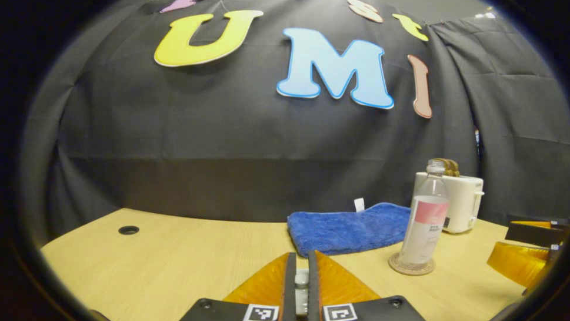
- How far is point (174, 185) from me, looking through this camera? Use inches. Roughly is fine. Number only.
= 18
- How far is point (267, 247) from me, looking through this camera? Use inches. Roughly is fine. Number only.
= 14
- How far is point (246, 262) from me, looking through this camera? Use inches. Roughly is fine. Number only.
= 11
- How far is point (373, 192) from me, looking through this camera? Use inches. Roughly is fine. Number only.
= 21
- How far is point (387, 216) from me, looking through this camera? Use inches. Roughly is fine. Number only.
= 17
